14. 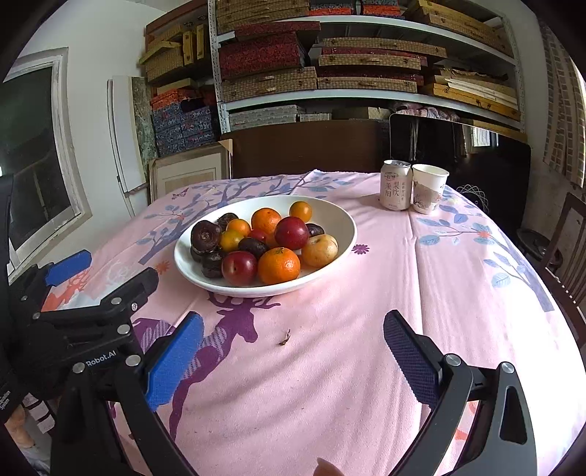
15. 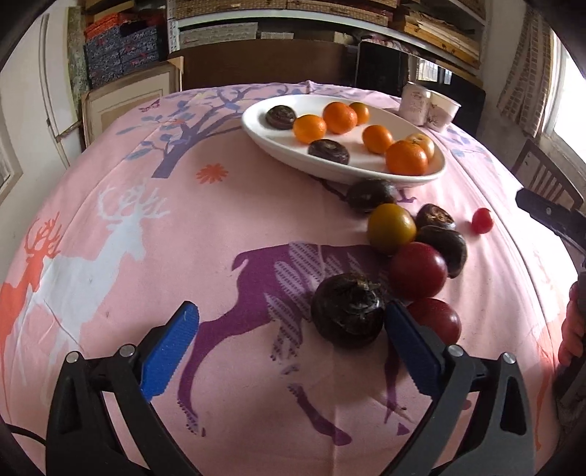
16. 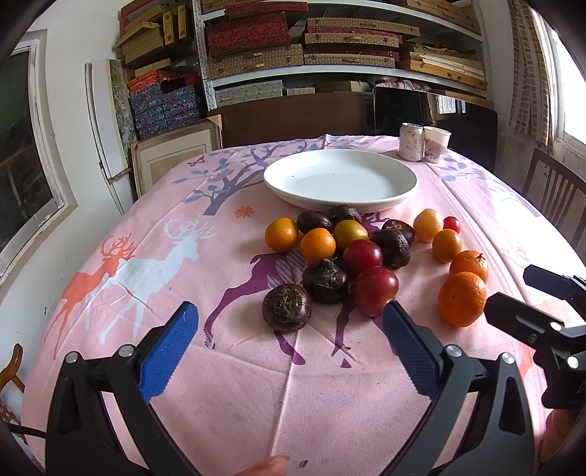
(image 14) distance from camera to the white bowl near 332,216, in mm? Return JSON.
{"estimate_mm": 352}
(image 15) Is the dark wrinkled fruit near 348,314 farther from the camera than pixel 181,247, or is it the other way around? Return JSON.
{"estimate": "pixel 181,247"}
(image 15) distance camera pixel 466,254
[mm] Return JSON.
{"estimate_mm": 121}
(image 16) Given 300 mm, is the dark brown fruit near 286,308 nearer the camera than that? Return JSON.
{"estimate": true}
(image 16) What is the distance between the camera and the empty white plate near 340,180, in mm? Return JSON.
{"estimate_mm": 381}
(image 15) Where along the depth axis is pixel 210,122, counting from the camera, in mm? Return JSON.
{"estimate_mm": 298}
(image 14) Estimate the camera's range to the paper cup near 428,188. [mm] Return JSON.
{"estimate_mm": 342}
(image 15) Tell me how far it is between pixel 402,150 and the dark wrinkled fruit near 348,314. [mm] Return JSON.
{"estimate_mm": 173}
